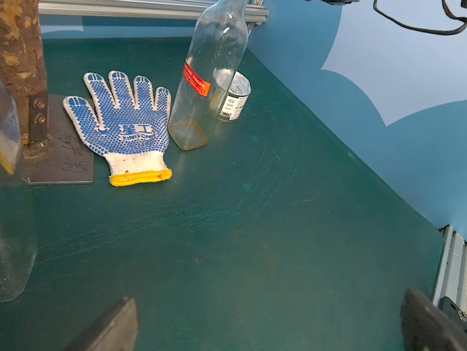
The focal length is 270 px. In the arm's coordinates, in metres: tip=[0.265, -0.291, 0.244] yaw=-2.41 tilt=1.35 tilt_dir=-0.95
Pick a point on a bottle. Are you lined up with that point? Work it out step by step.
Bottle: pixel (212, 60)
Spot straight below the gripper: below the image
Offset right in the image ≈ -0.040 m
Offset up in the image ≈ 0.275 m
Image right, in the arm's axes = (cos(yaw), sin(yaw)) = (cos(-2.41), sin(-2.41)) = (-0.744, -0.668)
Image up, in the arm's axes = (-sin(yaw), cos(yaw)) = (0.668, -0.744)
Move = offset right × image right + offset up × image up = -0.040 × (-0.744, -0.668) + 0.275 × (0.668, -0.744) = (0.213, -0.178) m
Target = tip + move = (0.265, -0.291) + (0.213, -0.178) = (0.478, -0.469) m
Distance to move = √(0.213² + (-0.178)²) = 0.278 m
Lined up (within 0.02 m)? 0.278 ≥ 0.02, so no
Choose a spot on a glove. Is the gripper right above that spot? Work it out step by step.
Glove: pixel (122, 119)
Spot straight below the gripper: below the image
Offset right in the image ≈ -0.127 m
Offset up in the image ≈ 0.276 m
Image right, in the arm's axes = (cos(yaw), sin(yaw)) = (cos(-2.41), sin(-2.41)) = (-0.744, -0.668)
Image up, in the arm's axes = (-sin(yaw), cos(yaw)) = (0.668, -0.744)
Move = offset right × image right + offset up × image up = -0.127 × (-0.744, -0.668) + 0.276 × (0.668, -0.744) = (0.279, -0.121) m
Target = tip + move = (0.265, -0.291) + (0.279, -0.121) = (0.544, -0.412) m
Distance to move = √(0.279² + (-0.121)²) = 0.304 m
Lined up (within 0.02 m)? 0.304 ≥ 0.02, so no
